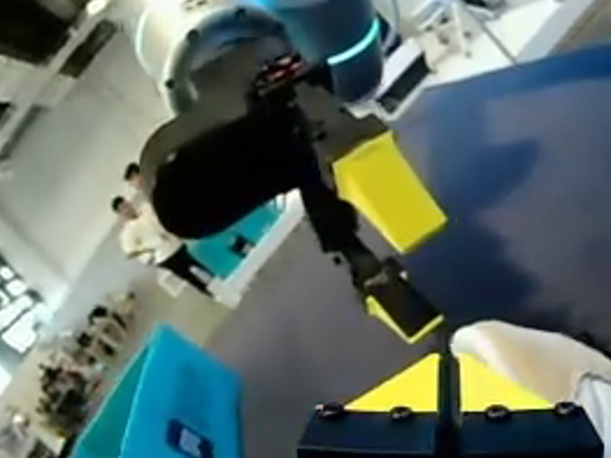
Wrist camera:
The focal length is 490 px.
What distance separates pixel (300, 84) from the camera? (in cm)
20.1 centimeters

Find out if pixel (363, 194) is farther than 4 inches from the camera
yes

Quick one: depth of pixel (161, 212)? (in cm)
25.0 centimeters

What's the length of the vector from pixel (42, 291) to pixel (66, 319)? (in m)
0.730 meters

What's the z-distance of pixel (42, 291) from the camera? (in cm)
756.9 centimeters

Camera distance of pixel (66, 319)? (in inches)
288.6 inches

